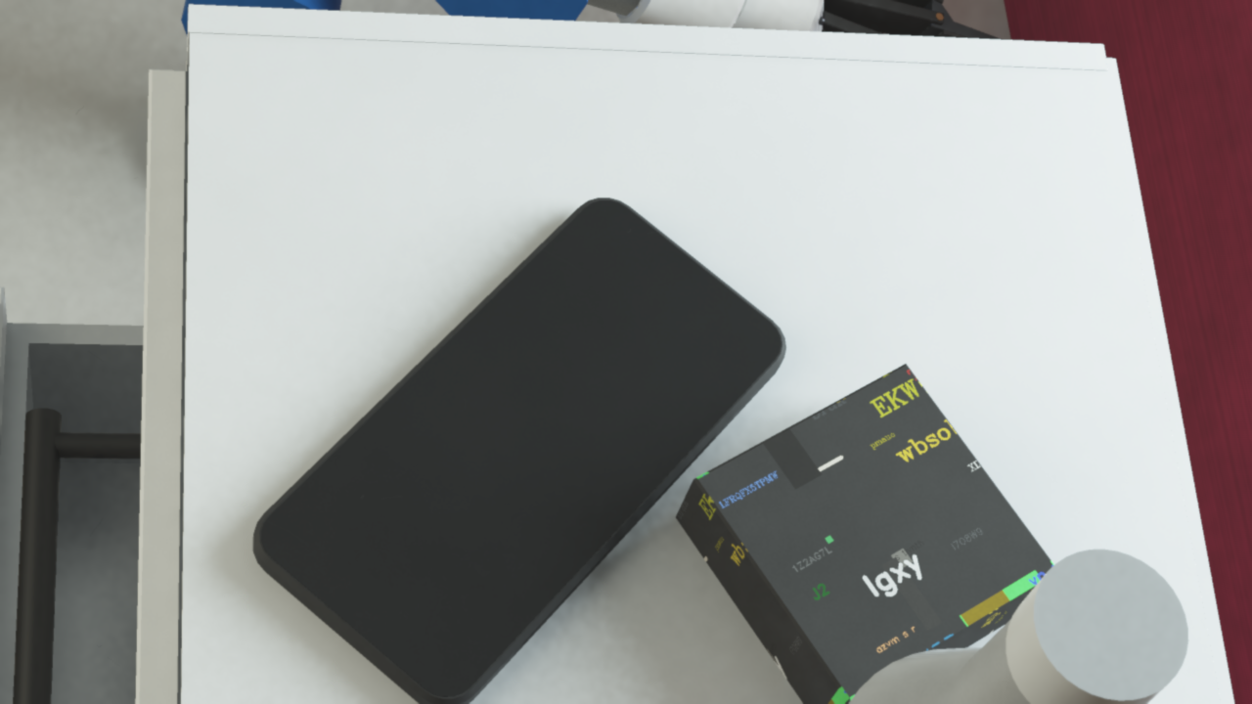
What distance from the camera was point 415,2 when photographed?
165.7 centimetres

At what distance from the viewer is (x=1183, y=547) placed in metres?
0.746

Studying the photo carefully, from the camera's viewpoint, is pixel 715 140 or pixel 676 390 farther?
pixel 715 140

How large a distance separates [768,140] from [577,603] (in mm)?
169

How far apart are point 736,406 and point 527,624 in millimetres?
93

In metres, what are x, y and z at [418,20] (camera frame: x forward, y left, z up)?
(0.784, 0.064, 0.103)

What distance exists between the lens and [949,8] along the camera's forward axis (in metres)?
1.731

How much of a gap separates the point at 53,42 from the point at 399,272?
91.8 centimetres

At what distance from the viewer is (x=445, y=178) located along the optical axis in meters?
0.760

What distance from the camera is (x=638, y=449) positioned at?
28.37 inches

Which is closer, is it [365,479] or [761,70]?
[365,479]

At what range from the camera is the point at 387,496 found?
700 millimetres

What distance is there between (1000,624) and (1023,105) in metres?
0.183

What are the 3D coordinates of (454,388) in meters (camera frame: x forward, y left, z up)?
(0.719, 0.049, -0.010)

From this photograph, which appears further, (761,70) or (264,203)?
(761,70)

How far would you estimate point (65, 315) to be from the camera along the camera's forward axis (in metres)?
1.510

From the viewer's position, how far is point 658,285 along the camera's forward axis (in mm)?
746
